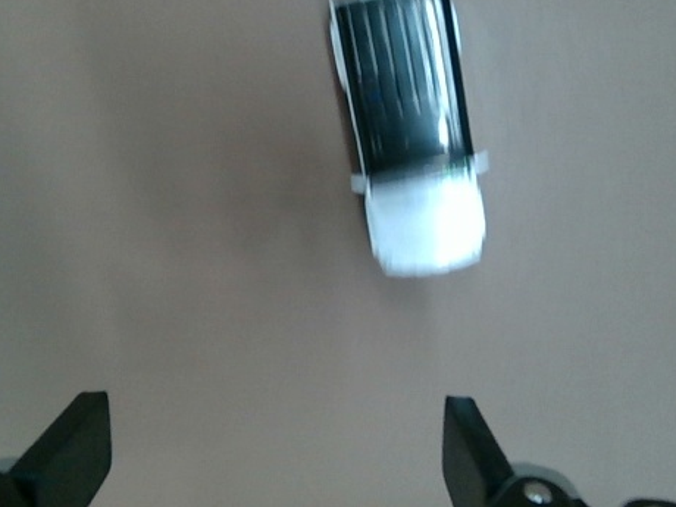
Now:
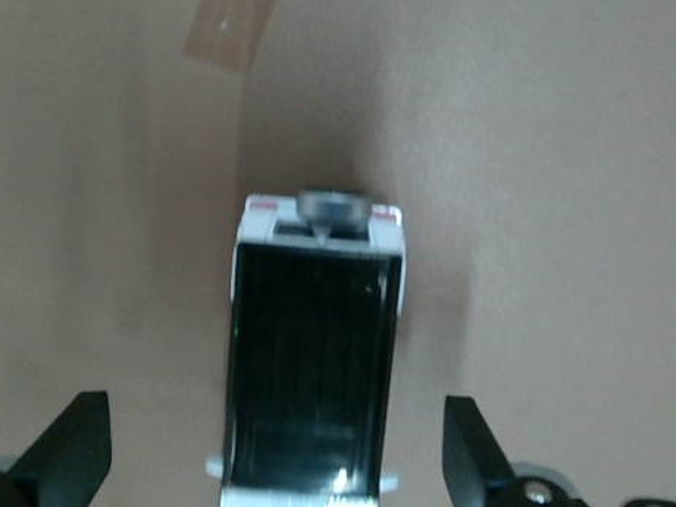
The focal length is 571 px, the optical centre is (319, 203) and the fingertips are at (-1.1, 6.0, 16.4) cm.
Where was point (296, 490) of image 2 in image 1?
[414, 160]
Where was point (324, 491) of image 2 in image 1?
[435, 150]
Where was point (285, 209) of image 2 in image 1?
out of view
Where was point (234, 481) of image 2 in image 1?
[372, 166]
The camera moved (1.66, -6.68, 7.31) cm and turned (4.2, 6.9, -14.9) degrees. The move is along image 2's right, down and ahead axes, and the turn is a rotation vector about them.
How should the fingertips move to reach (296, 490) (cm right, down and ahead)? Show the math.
In image 1: (414, 160)
Lens distortion: small
Without the rotation = (414, 160) rotated by (-4.2, -6.9, 14.9) degrees = (347, 218)
Shift in y = 218 - 490 = -272 px
Pixels from centre = 218 - 203 = 15 px
Depth = (focal length * move down - pixels from centre * move ahead) / shift = (571 * (-6.68) - 15 * 7.31) / (-272) = (-3814.28 - 109.65) / (-272) = -3923.93 / (-272) = 14.4 cm
Right of the camera = (x - centre x) * depth / focal length = (296 - 319) * 14.4 / 571 = -0.6 cm
Down from the camera = (y - centre y) * depth / focal length = (490 - 203) * 14.4 / 571 = 7.2 cm
From the fingertips = (right, down, depth) - fingertips = (-0.6, 7.2, 14.4) - (-1.1, 6.0, 16.4) = (0.5, 1.2, -2.0) cm
Between the fingers? maybe
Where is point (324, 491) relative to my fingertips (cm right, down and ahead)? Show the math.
In image 1: (435, 150)
Lens distortion: small
Without the rotation = (435, 150) rotated by (-4.2, -6.9, 14.9) degrees = (369, 214)
Shift in y = 214 - 491 = -277 px
Pixels from centre = 214 - 203 = 11 px
Depth = (focal length * move down - pixels from centre * move ahead) / shift = (571 * (-6.68) - 11 * 7.31) / (-277) = (-3814.28 - 80.41) / (-277) = -3894.69 / (-277) = 14.1 cm
Right of the camera = (x - centre x) * depth / focal length = (324 - 319) * 14.1 / 571 = 0.1 cm
Down from the camera = (y - centre y) * depth / focal length = (491 - 203) * 14.1 / 571 = 7.1 cm
From the fingertips = (right, down, depth) - fingertips = (0.1, 7.1, 14.1) - (-1.1, 6.0, 16.4) = (1.2, 1.1, -2.3) cm
Between the fingers? maybe
